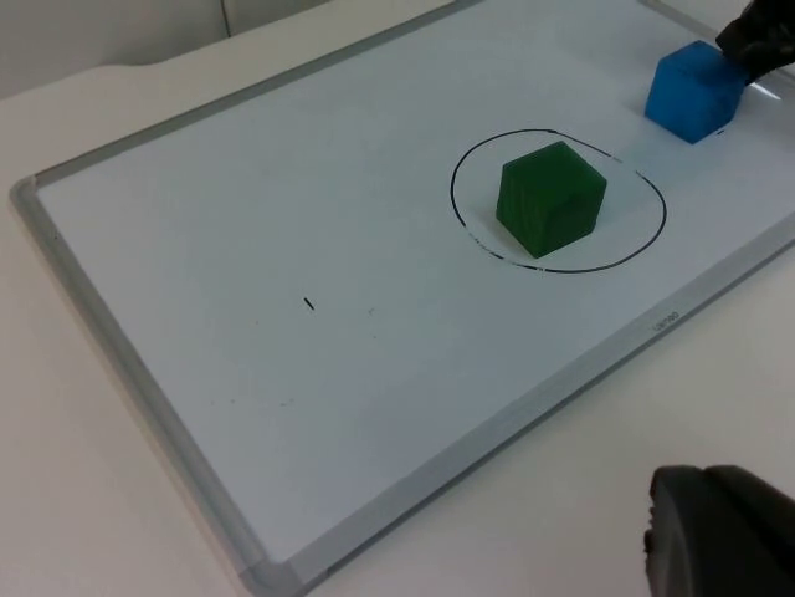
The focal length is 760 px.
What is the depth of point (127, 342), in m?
0.483
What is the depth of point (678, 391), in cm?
45.3
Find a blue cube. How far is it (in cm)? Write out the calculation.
Location: (697, 90)
Opposite edges: (656, 72), (736, 112)
Size in pixels = sqrt((736 - 656)^2 + (112 - 72)^2) = 89 px
Actual size: about 7.2 cm
Depth = focal length * actual size / size in pixels = 760 * 7.2 / 89 = 61.5 cm
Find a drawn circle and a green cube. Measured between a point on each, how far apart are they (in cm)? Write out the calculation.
Drawn circle: pixel (634, 218), depth: about 54.3 cm
Green cube: pixel (550, 189), depth: about 48.9 cm
Difference in the image plane: about 7.0 cm
Depth difference = 54.3 - 48.9 = 5.4 cm
Straight-line distance = sqrt(difference in the image plane^2 + depth difference^2) = sqrt(7.0^2 + 5.4^2) = 8.8 cm
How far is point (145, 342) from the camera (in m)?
0.482
